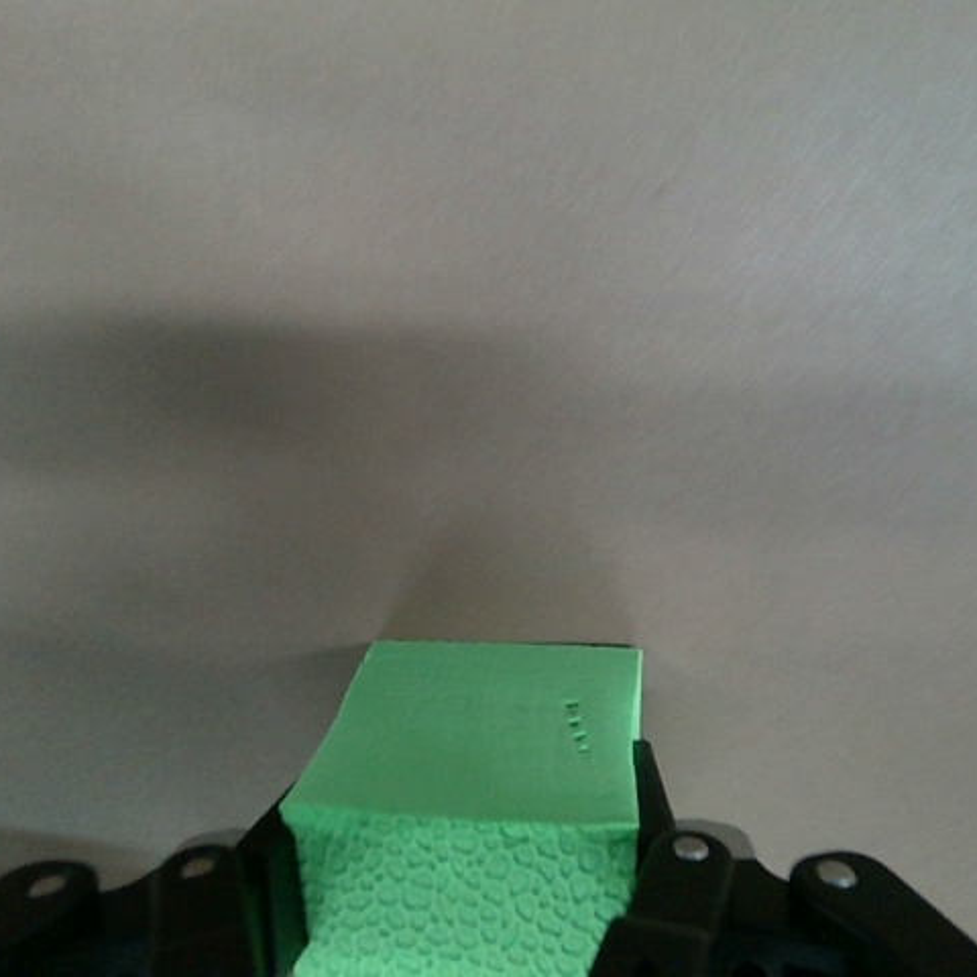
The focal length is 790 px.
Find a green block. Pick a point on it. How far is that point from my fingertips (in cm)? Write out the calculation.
Where the fingertips would meet: pixel (482, 778), depth ≈ 16.4 cm
Green block: pixel (458, 815), depth ≈ 12.7 cm
Forward = object depth - fingertip depth = 12.7 - 16.4 = -3.7 cm
Right of the fingertips ≈ -0.1 cm
Down from the fingertips ≈ -0.8 cm
Straight-line distance = √(forward² + right² + down²) = √((-3.7)² + (-0.1)² + (-0.8)²) = 3.8 cm
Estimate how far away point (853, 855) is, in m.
0.108
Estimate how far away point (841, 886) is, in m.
0.103
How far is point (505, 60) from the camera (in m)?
0.150
